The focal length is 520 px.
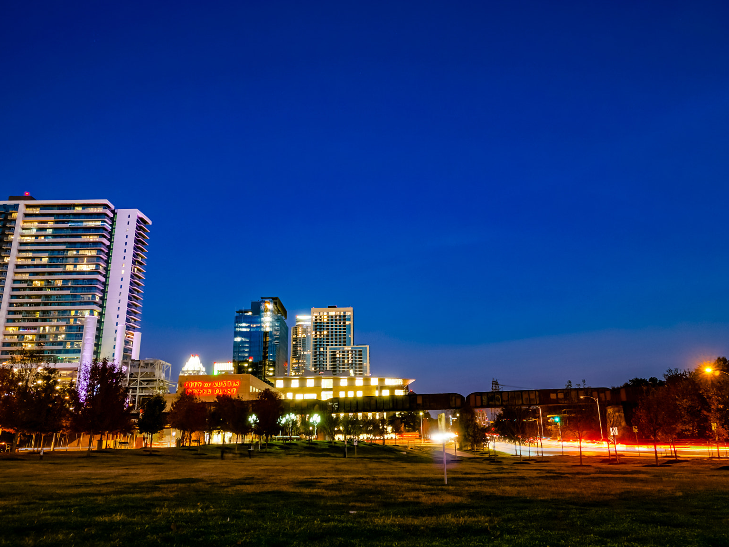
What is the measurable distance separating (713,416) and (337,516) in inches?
1893

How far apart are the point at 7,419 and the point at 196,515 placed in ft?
194

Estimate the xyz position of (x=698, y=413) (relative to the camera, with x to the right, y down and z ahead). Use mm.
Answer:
(47730, 19941, 73251)

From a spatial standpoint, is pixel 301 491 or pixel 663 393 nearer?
pixel 301 491

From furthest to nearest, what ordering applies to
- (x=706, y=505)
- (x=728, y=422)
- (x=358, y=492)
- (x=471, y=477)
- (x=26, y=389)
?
(x=26, y=389), (x=728, y=422), (x=471, y=477), (x=358, y=492), (x=706, y=505)

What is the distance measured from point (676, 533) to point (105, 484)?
27.1 m

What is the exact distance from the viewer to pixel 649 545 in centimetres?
1399

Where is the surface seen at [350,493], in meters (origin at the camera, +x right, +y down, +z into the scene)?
(-0.69, 11.18, 26.49)

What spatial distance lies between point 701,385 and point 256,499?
52.5m

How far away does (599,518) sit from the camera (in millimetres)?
18601

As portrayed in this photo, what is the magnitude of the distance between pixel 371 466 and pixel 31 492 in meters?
35.8

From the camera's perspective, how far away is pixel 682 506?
21.9 m

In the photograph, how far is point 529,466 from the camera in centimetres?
5426

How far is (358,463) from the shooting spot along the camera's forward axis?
2362 inches

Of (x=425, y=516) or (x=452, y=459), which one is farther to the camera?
(x=452, y=459)

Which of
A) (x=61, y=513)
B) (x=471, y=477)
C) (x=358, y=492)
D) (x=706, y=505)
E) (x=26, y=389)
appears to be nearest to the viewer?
(x=61, y=513)

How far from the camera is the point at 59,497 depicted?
22376 mm

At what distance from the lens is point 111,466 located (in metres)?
47.2

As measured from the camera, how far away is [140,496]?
22859mm

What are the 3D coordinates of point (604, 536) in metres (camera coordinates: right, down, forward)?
(7.21, 7.88, 15.42)

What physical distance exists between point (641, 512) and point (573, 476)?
21366 millimetres

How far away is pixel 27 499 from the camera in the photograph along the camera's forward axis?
2139 centimetres

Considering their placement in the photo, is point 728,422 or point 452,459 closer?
point 728,422
